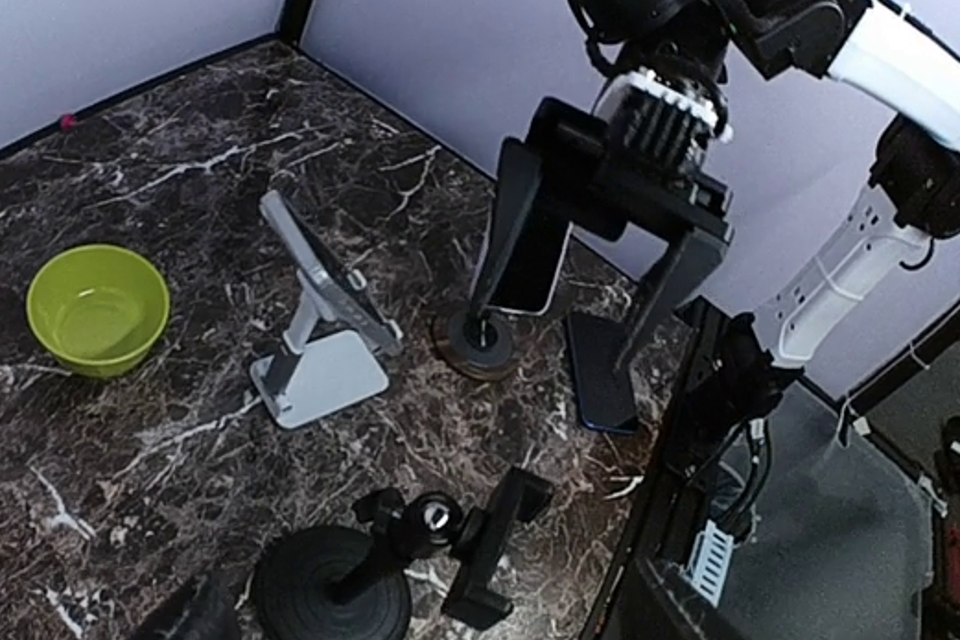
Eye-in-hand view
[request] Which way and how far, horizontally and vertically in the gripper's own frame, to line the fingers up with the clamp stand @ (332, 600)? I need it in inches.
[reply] You'd move 2.4 inches to the left and 10.9 inches down.
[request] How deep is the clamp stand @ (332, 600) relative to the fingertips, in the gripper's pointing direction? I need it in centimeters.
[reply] 20.0 centimeters.
